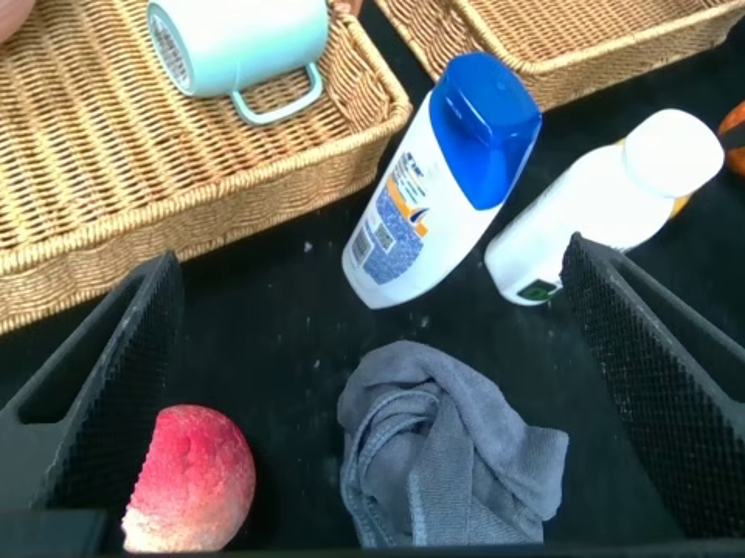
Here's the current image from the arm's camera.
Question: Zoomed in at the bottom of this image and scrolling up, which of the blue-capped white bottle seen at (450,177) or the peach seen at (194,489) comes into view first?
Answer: the peach

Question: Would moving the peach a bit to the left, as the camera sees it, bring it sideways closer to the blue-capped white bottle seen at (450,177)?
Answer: no

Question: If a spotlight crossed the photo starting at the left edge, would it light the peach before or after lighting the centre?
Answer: before

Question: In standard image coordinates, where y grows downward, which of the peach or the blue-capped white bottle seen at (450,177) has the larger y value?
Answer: the peach

